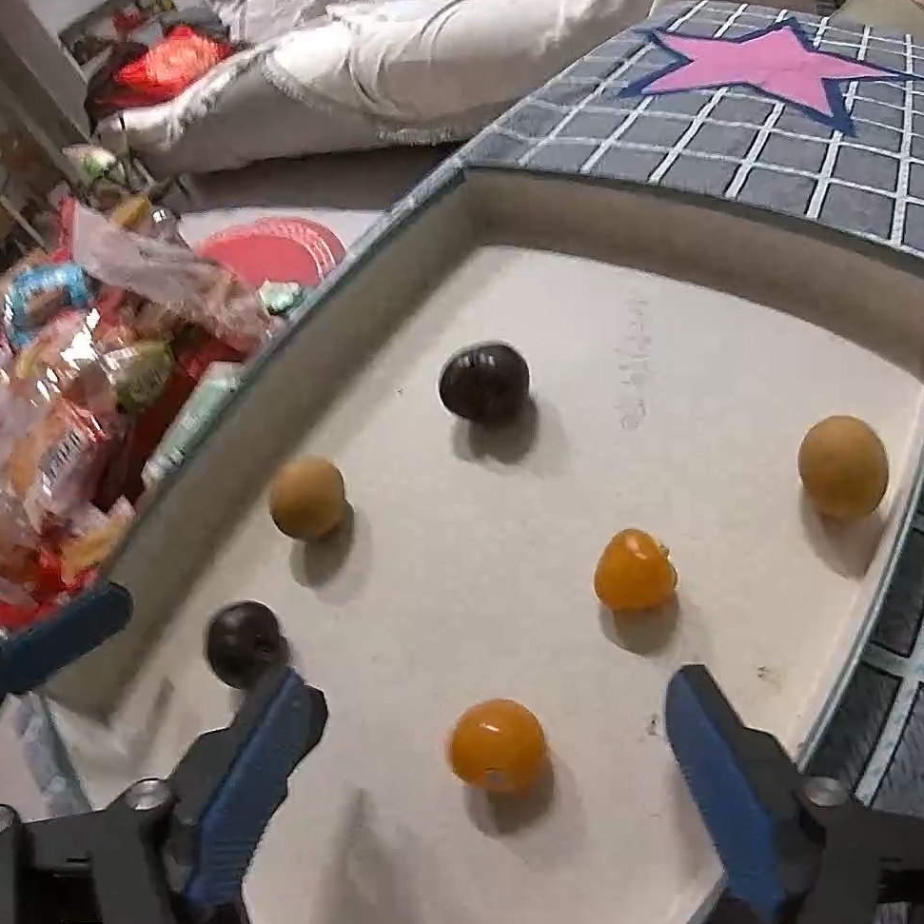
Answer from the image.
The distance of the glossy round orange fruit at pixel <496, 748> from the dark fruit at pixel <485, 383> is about 10.6 centimetres.
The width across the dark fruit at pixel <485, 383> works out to 2.8 centimetres.
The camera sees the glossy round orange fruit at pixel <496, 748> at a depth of 12.5 centimetres.
